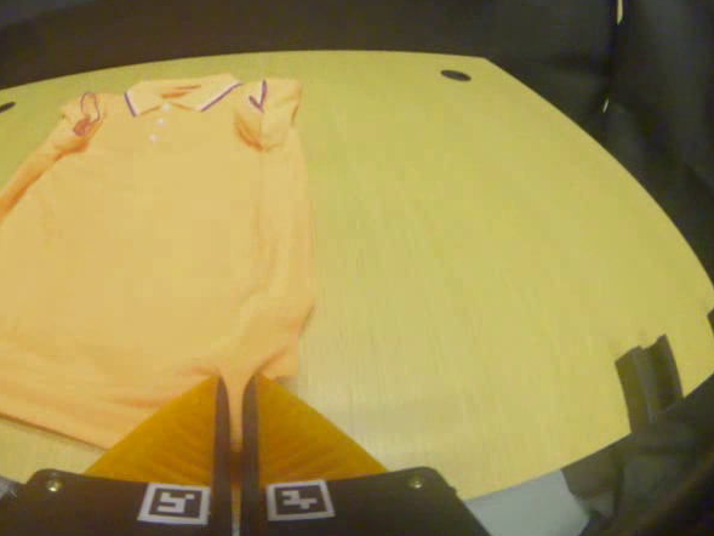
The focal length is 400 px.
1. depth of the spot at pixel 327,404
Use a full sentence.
Along the camera's viewing axis, the spot at pixel 327,404 is 21.1 centimetres out.
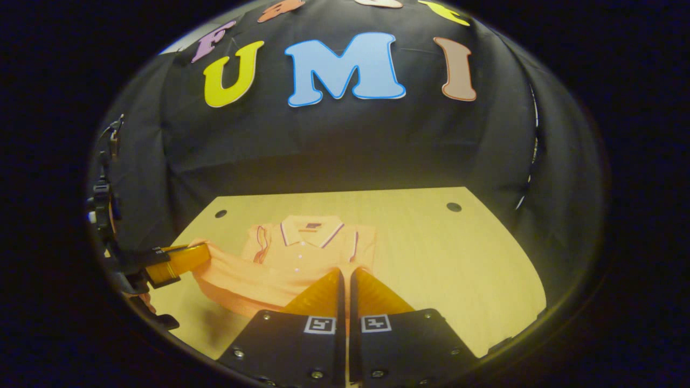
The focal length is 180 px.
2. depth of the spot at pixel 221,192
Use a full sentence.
Along the camera's viewing axis, the spot at pixel 221,192 is 63.5 centimetres out.
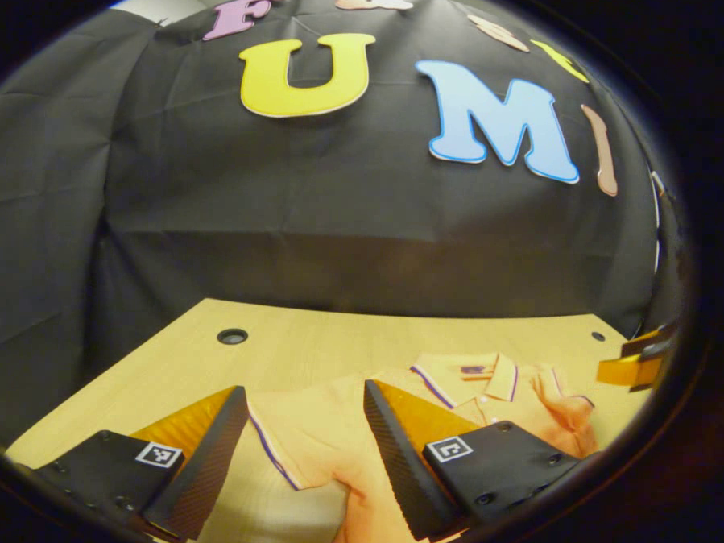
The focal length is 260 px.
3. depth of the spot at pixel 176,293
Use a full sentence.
Along the camera's viewing axis, the spot at pixel 176,293 is 53.0 centimetres out.
